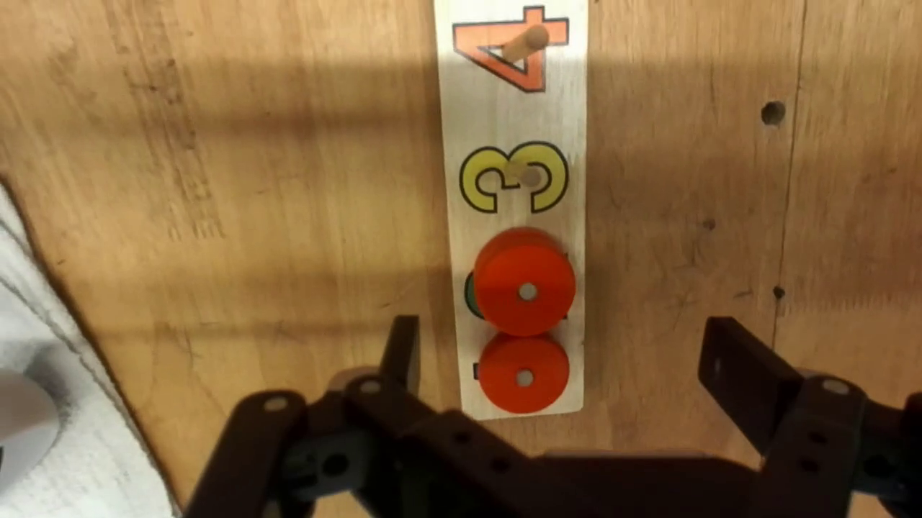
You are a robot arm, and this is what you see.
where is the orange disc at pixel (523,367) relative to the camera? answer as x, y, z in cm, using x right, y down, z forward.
[2.4, 4.2, 21.1]

